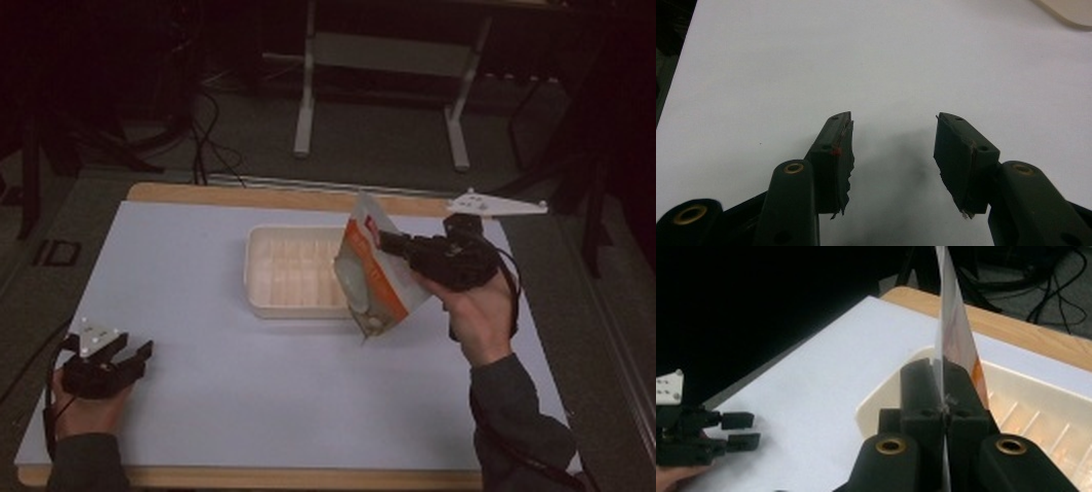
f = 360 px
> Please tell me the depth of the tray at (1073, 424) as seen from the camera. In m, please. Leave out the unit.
0.316
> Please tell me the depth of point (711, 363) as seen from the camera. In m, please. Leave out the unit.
1.135
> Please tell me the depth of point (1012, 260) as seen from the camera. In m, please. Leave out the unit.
1.747
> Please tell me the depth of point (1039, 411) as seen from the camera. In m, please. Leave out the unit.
0.336
